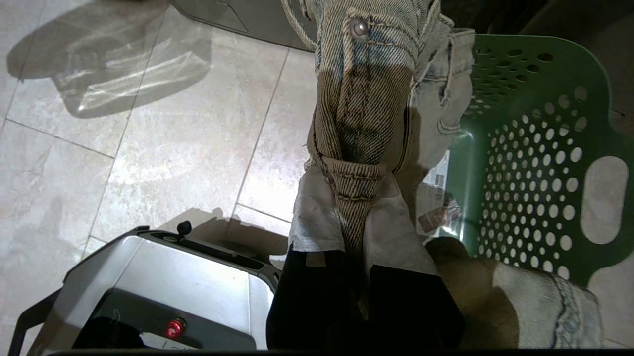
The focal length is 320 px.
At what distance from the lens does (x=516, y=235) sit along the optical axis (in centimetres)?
50.8

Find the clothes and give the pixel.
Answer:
(366, 99)

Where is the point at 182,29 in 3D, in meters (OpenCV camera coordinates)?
(-0.336, -0.358, 0.773)

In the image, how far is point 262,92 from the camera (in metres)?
0.741

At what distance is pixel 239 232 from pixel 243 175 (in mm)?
132

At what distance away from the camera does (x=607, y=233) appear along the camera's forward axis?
1.125ft

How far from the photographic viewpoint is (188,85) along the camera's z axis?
0.764 meters

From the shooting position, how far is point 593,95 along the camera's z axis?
0.377 m

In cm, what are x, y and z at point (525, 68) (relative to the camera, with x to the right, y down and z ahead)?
(28.5, -14.9, 43.9)

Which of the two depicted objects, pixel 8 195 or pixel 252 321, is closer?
pixel 252 321

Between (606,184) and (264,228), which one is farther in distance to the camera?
(264,228)

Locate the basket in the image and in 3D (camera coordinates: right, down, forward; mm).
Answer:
[535, 149], at (332, -41, 489)

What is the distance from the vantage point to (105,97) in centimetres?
79.0

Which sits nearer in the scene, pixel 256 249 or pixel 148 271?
pixel 148 271

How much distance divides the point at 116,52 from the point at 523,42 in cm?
87.4

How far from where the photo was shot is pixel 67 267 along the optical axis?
78.3cm

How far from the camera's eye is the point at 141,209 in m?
0.767

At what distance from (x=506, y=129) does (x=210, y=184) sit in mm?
629

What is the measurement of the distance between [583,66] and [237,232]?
2.200ft
